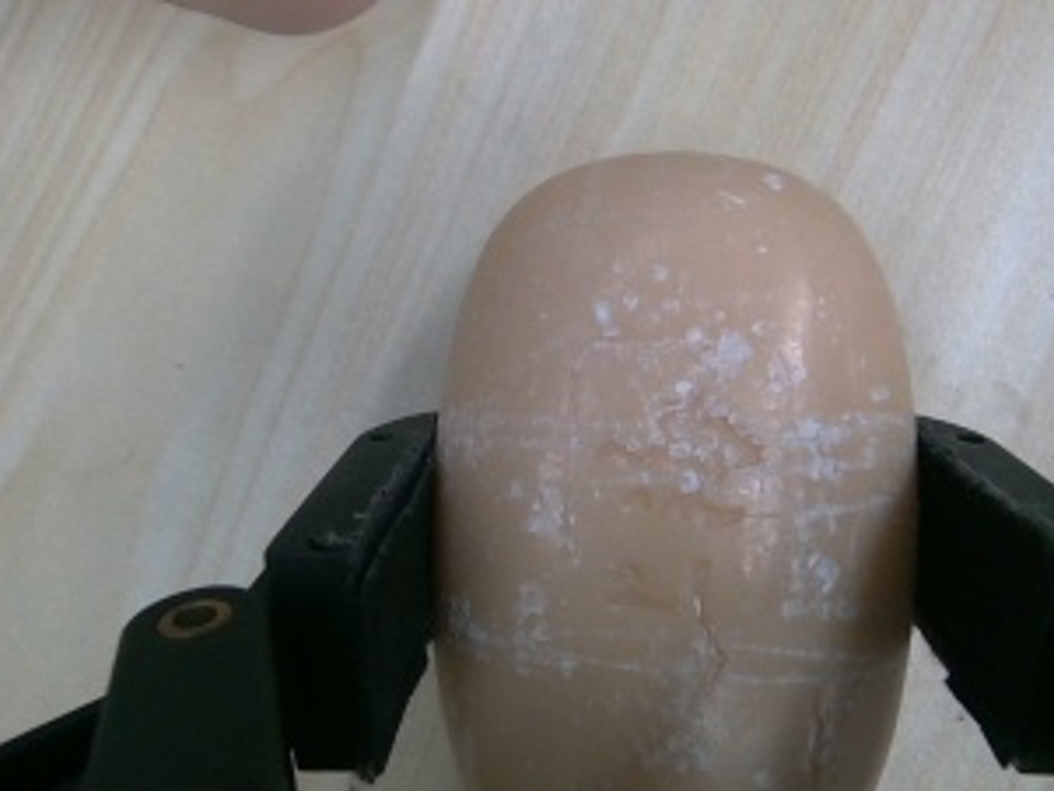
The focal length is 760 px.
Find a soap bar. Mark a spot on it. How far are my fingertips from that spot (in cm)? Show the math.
Where the fingertips would meet: pixel (663, 470), depth ≈ 11.4 cm
Soap bar: pixel (677, 411), depth ≈ 7.5 cm
Ahead = object depth - fingertip depth = 7.5 - 11.4 = -3.9 cm
Right of the fingertips ≈ -0.2 cm
Down from the fingertips ≈ -0.8 cm
Total distance = √(ahead² + right² + down²) = √((-3.9)² + (-0.2)² + (-0.8)²) = 4.0 cm
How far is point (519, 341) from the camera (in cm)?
8.0
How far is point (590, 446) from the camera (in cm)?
7.5
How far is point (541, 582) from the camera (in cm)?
7.6
